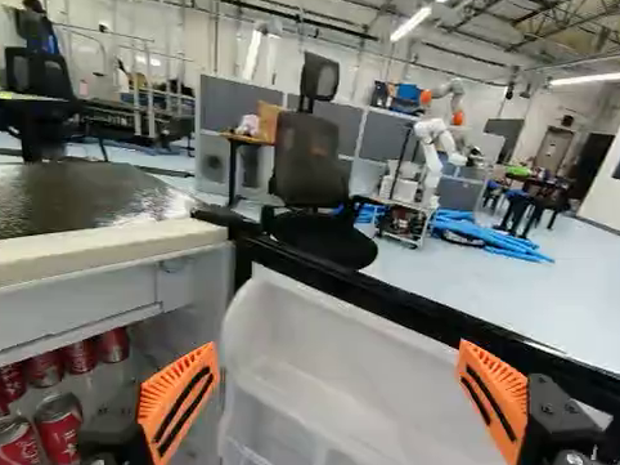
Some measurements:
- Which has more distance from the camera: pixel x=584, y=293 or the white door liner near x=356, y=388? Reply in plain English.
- That would be pixel x=584, y=293.
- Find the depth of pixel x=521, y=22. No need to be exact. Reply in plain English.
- 21 feet from the camera.
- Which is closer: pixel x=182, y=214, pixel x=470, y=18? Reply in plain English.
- Pixel x=182, y=214 is closest.
